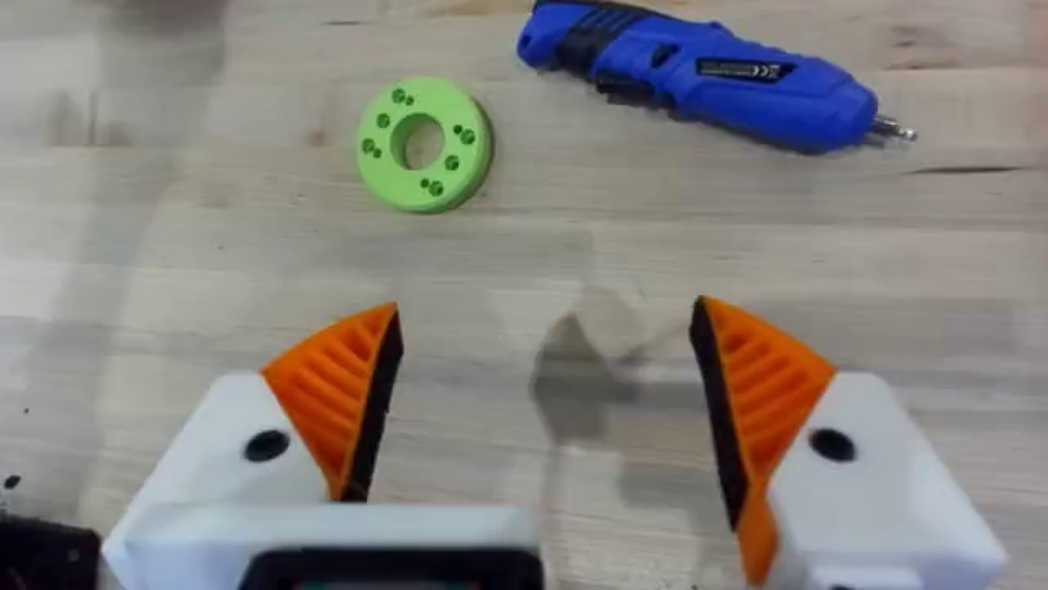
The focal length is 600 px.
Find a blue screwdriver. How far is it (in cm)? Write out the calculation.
Pixel: (704, 82)
Opposite edges: (527, 23), (915, 132)
Span in the image = √((915 - 527)² + (132 - 23)²) = 403 px
Real span ≈ 23.2 cm
Distance = focal length · real span / span in the image = 600 · 23.2 / 403 = 34.5 cm
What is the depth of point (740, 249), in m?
0.356
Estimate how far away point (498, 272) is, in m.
0.388
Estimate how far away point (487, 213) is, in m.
0.393
